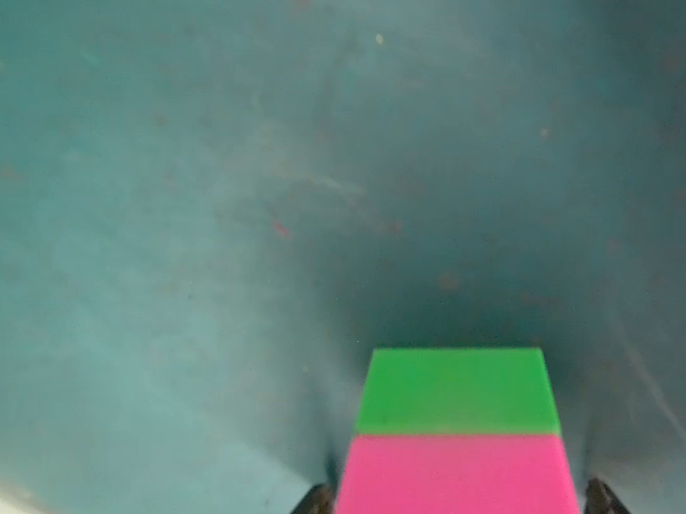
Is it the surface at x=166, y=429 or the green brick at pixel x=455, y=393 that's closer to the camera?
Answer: The green brick at pixel x=455, y=393 is closer.
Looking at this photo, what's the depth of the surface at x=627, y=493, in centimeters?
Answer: It's about 8.5 cm away.
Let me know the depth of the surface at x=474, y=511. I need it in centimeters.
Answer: The camera is 5.5 cm from the surface at x=474, y=511.
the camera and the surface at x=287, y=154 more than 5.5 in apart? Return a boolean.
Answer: False
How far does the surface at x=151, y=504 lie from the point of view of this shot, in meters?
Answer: The camera is 0.113 m from the surface at x=151, y=504.
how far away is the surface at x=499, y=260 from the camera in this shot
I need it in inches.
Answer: It's about 2.8 in away.
